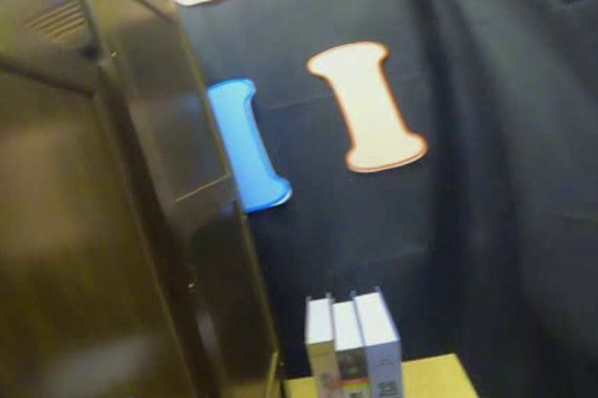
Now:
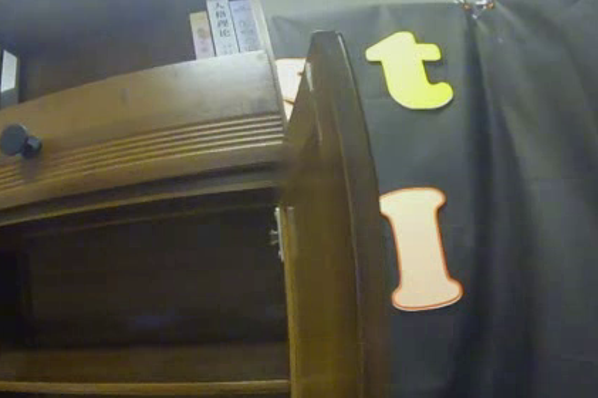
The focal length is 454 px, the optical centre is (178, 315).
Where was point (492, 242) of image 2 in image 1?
[452, 89]
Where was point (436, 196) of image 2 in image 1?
[376, 50]
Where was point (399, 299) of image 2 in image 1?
[355, 160]
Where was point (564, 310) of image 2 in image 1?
[545, 161]
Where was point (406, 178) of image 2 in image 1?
[337, 36]
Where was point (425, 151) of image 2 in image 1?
[355, 6]
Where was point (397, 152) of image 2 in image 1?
[317, 12]
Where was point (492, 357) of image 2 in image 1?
[474, 219]
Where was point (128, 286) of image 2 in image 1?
hidden
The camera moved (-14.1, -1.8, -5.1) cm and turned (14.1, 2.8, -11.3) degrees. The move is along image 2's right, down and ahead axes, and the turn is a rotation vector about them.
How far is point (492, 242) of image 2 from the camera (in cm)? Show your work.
Same point in image 1: (452, 89)
Lens distortion: too large to triangulate
Depth by eye ≈ 83.5 cm
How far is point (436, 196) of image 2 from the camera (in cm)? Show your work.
Same point in image 1: (376, 50)
Lens distortion: too large to triangulate
Depth by eye ≈ 87.5 cm
